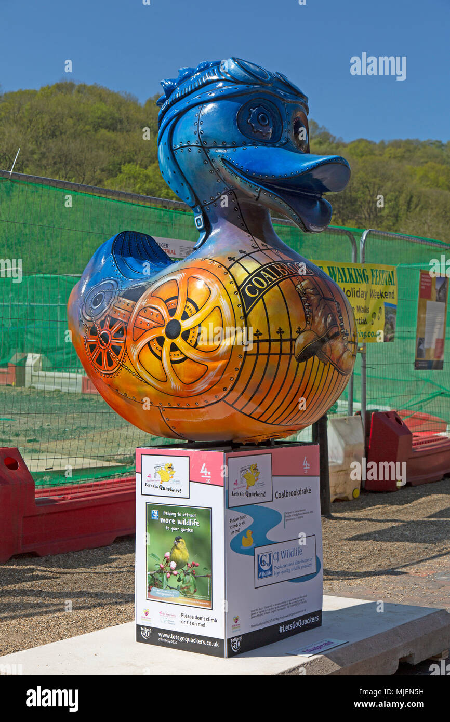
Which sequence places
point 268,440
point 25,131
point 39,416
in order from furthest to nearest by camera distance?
point 25,131 > point 39,416 > point 268,440

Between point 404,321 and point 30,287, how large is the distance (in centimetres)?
518

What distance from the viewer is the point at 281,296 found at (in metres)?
2.89

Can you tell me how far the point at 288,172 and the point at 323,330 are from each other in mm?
667

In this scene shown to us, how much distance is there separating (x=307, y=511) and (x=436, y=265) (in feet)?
24.7

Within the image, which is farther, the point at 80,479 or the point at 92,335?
the point at 80,479

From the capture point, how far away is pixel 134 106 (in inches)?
2242

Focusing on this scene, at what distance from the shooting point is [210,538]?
120 inches

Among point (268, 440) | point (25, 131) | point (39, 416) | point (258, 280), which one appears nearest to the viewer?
point (258, 280)

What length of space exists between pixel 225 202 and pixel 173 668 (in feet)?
6.56

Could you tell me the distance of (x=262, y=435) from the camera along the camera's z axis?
3.19m

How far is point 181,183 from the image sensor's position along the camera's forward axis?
3297 millimetres

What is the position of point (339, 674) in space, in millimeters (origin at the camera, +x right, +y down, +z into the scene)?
(478, 1318, 3000)

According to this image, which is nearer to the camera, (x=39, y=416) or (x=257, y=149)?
(x=257, y=149)

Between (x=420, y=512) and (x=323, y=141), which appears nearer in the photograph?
(x=420, y=512)

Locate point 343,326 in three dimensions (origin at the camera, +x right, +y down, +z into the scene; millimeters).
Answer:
(525, -150, 3160)

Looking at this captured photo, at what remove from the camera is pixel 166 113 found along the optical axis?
3.29 m

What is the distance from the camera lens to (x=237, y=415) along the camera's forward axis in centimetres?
296

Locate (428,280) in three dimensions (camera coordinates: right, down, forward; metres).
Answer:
(2.82, -1.12, 9.88)

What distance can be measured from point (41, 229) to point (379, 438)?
4.72 metres

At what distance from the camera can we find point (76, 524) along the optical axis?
234 inches

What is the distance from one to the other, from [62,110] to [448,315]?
1840 inches

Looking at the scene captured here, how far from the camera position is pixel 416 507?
8.04 m
